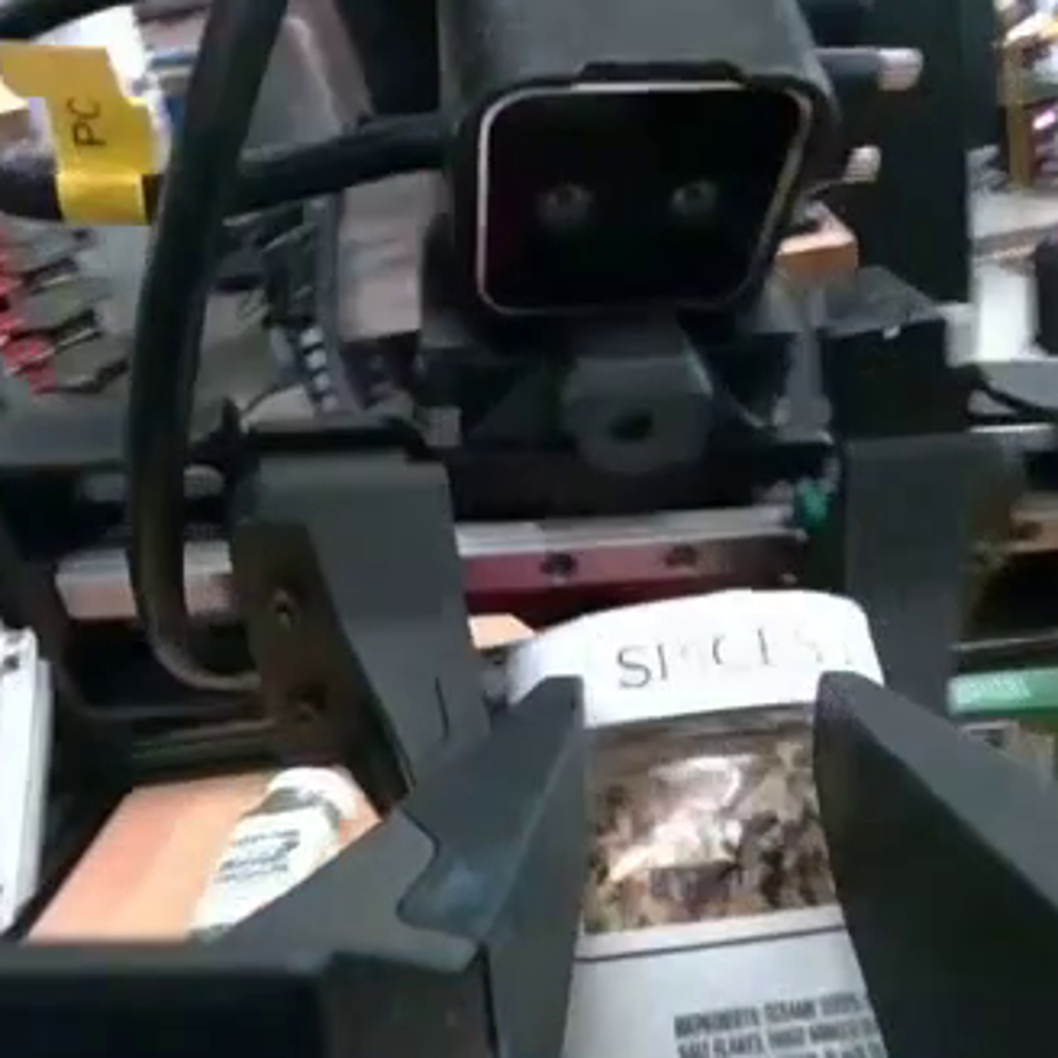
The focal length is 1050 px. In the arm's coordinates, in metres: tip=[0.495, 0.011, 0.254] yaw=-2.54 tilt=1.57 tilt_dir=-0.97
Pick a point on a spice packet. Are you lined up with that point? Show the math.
Spice packet: pixel (714, 824)
Going straight down, the gripper lands at: (705, 800)
Offset right in the picture ≈ 0.001 m
Offset up in the picture ≈ -0.001 m
Picture right, in the arm's axes = (cos(yaw), sin(yaw)) = (cos(-2.54), sin(-2.54)) = (-0.824, -0.566)
Picture up, in the arm's axes = (-sin(yaw), cos(yaw)) = (0.566, -0.824)
Move = offset right × picture right + offset up × picture up = 0.001 × (-0.824, -0.566) + (-0.001) × (0.566, -0.824) = (-0.001, 0.000) m
Target = tip + move = (0.495, 0.011) + (-0.001, 0.000) = (0.494, 0.011) m
Length of the move = √((-0.001)² + 0.000²) = 0.001 m
Lined up (within 0.02 m)? 0.001 < 0.02, so yes
